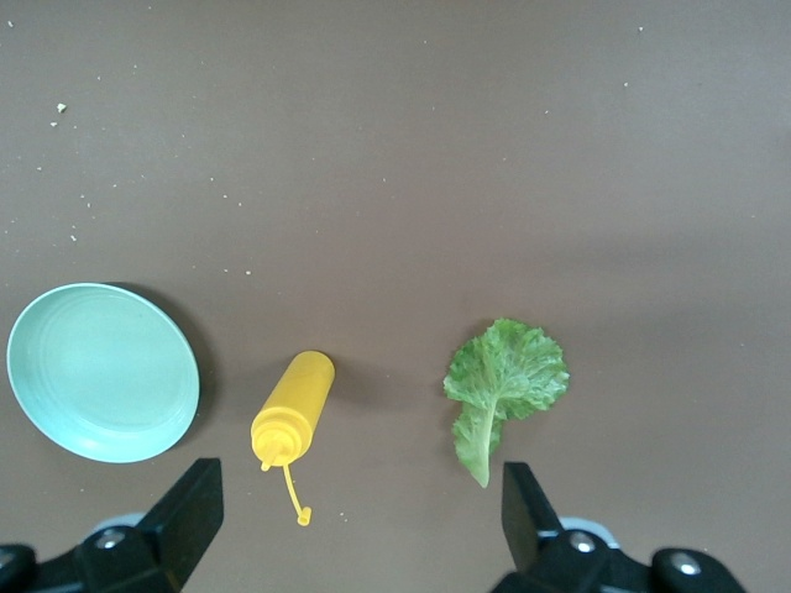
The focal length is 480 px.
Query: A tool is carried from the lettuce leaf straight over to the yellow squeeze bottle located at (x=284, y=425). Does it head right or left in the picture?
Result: left
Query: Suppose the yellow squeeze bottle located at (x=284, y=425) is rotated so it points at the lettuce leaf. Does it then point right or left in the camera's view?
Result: right
